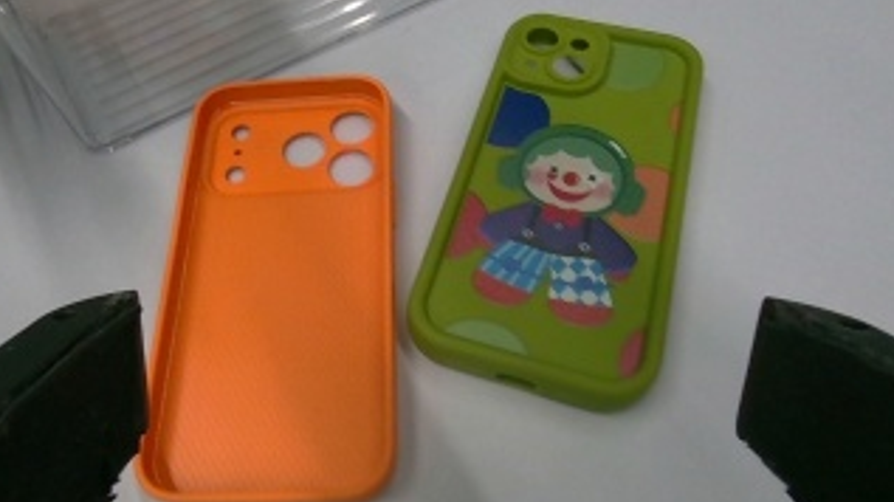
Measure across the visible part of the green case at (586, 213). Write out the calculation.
Real span ~ 7.2 cm
Opposite edges: (453, 187), (677, 231)
Span in the image = sqrt((677 - 453)**2 + (231 - 187)**2) = 228 px
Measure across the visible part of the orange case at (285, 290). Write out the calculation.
Real span ~ 7.5 cm
Opposite edges: (164, 290), (390, 290)
Span in the image = 390 - 164 = 226 px
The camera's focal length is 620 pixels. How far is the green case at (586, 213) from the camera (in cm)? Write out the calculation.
Depth = focal length * real span / span in the image = 620 * 7.2 / 228 = 19.6 cm
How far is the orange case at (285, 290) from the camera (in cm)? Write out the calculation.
Depth = focal length * real span / span in the image = 620 * 7.5 / 226 = 20.6 cm
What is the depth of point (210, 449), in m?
0.183
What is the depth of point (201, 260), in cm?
21.6
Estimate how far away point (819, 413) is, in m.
0.075
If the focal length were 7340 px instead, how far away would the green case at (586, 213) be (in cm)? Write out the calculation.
Depth = focal length * real span / span in the image = 7340 * 7.2 / 228 = 231.8 cm
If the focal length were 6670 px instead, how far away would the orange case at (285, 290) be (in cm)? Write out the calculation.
Depth = focal length * real span / span in the image = 6670 * 7.5 / 226 = 221.3 cm
